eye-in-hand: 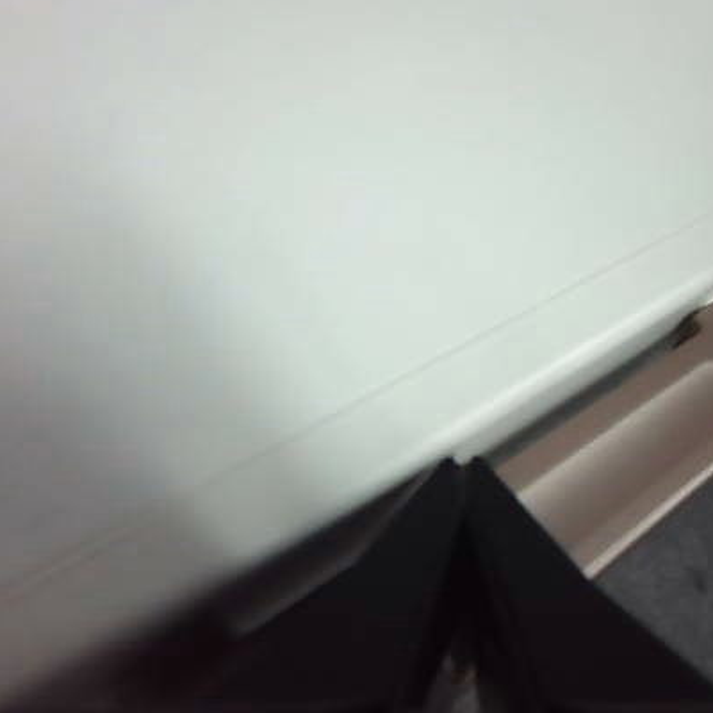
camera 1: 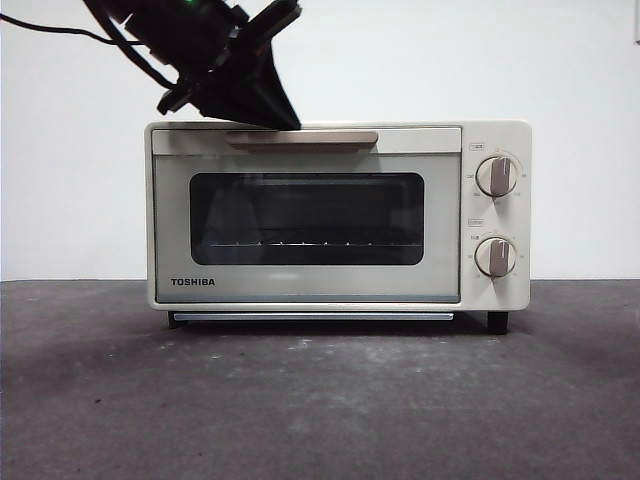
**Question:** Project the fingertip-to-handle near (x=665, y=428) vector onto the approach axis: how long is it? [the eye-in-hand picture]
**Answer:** 24 mm

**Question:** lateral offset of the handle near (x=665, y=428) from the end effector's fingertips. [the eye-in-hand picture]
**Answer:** 36 mm to the right

